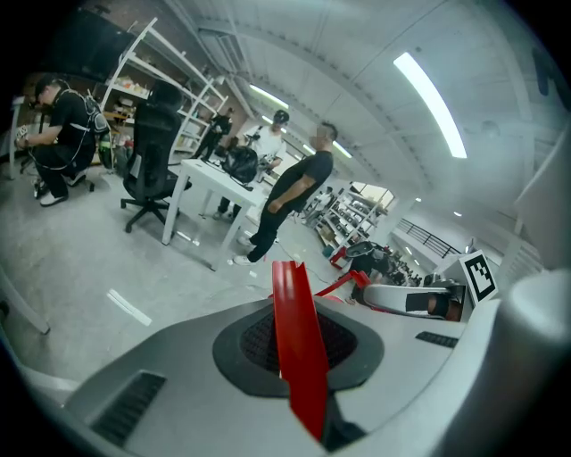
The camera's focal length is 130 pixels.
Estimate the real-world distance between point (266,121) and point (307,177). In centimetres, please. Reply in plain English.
A straight line from point (266,121) to point (307,177) would be 558.1 centimetres long.
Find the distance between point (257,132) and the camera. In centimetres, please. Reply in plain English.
Point (257,132) has a depth from the camera of 129.8 centimetres.
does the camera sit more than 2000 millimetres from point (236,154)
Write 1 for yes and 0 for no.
0
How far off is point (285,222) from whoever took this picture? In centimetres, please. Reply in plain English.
Point (285,222) appears at a camera distance of 326.1 centimetres.
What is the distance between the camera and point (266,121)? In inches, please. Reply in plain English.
Point (266,121) sits 182.8 inches from the camera.
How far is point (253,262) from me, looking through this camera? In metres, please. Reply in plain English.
Point (253,262) lies at roughly 1.375 metres from the camera.
